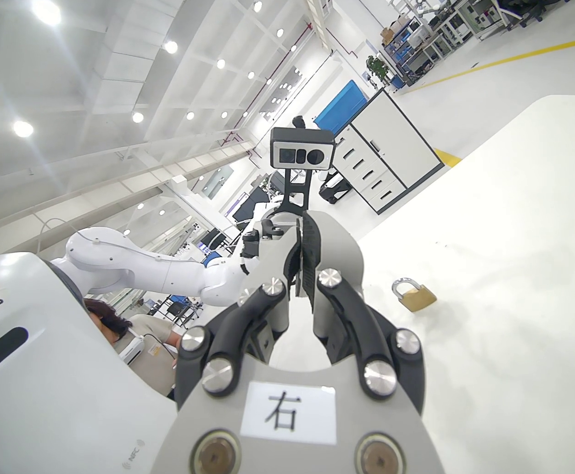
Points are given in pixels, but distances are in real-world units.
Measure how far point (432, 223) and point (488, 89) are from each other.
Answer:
Roughly 2.714 metres in a straight line.
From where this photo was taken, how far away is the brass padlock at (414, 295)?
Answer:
The camera is 0.323 metres from the brass padlock at (414, 295).
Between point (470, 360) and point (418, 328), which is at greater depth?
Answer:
Point (418, 328) is the farther one.
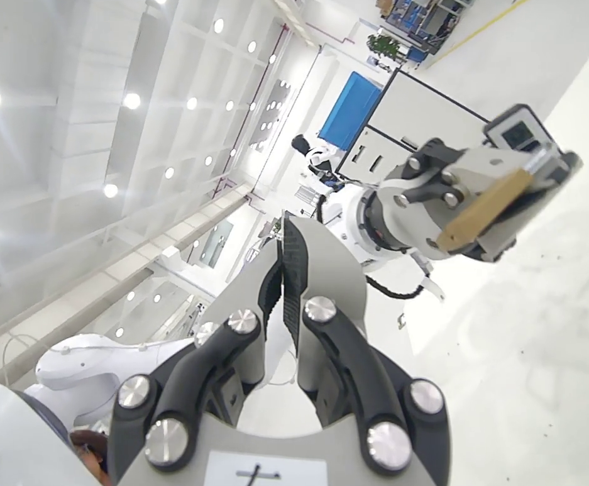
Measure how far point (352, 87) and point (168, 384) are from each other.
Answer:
Roughly 2.110 metres in a straight line.
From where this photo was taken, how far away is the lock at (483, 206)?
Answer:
The camera is 0.136 metres from the lock at (483, 206).
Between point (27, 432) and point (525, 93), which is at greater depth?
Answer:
Point (525, 93) is the farther one.
